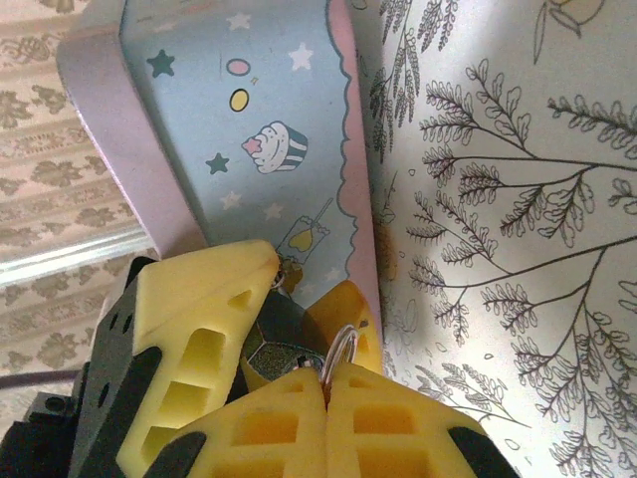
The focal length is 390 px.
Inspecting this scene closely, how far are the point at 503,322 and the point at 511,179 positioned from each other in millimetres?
39

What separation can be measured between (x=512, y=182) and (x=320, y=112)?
0.056 metres

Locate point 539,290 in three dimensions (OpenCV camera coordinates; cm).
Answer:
(4.8, 1.1, 8.5)

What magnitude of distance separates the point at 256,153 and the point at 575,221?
79 mm

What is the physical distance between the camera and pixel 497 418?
11.8 cm

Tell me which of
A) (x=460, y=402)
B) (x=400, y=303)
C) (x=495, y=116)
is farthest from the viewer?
(x=400, y=303)

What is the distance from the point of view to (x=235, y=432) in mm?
65

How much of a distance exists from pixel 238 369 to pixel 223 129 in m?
0.063

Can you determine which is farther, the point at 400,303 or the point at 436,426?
the point at 400,303

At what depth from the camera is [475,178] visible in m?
0.096

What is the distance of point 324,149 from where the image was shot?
0.119 meters

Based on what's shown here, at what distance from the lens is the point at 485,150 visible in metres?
0.090

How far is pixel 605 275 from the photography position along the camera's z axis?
0.226 feet

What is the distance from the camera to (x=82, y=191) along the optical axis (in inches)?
26.24

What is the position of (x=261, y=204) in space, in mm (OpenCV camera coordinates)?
(-19, -11, 121)

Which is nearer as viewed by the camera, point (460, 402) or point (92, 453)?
point (92, 453)

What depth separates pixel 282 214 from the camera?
126mm
